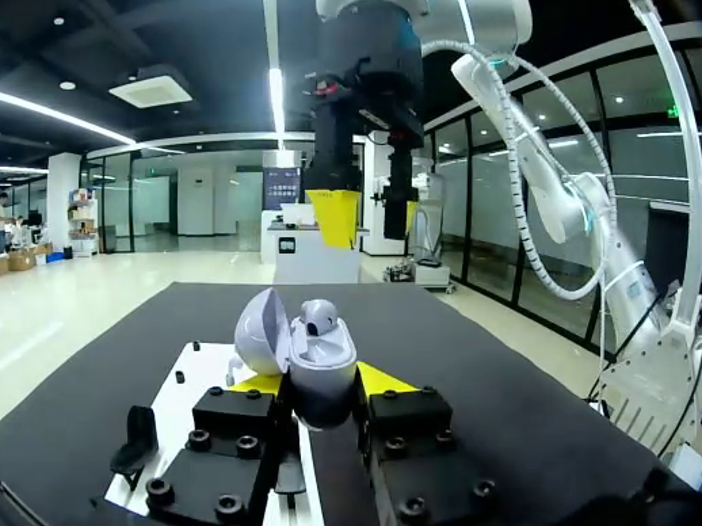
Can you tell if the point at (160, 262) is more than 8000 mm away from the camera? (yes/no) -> no
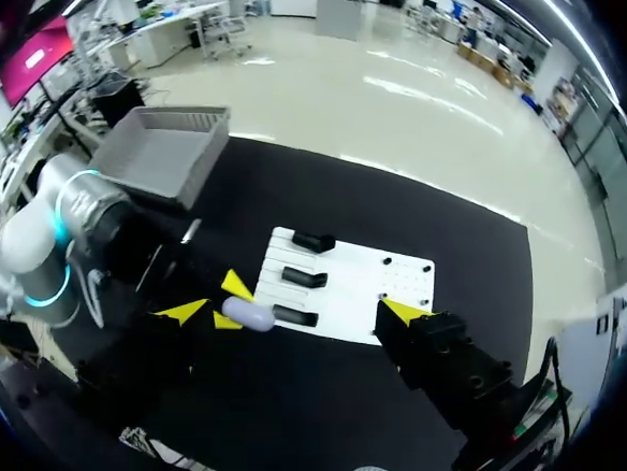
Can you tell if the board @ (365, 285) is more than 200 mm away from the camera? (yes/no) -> yes
